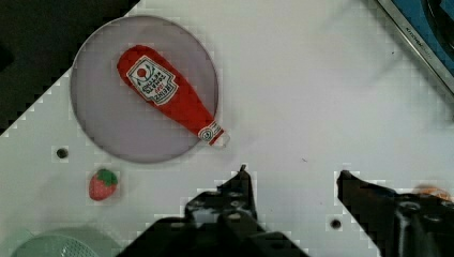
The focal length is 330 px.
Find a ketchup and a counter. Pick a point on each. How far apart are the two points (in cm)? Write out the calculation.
Ketchup: pixel (170, 95), depth ≈ 49.6 cm
Counter: pixel (321, 96), depth ≈ 55.2 cm
Difference in the image plane ≈ 24.2 cm
Depth difference = 55.2 − 49.6 = 5.6 cm
Distance = √(difference in the image plane² + depth difference²) = √(24.2² + 5.6²) = 24.8 cm
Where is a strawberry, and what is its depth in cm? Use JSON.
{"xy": [102, 183], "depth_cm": 52.6}
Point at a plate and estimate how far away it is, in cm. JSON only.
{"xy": [107, 133], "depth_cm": 53.8}
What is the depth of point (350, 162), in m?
0.548
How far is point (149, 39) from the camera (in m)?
0.523
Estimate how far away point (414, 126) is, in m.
0.556
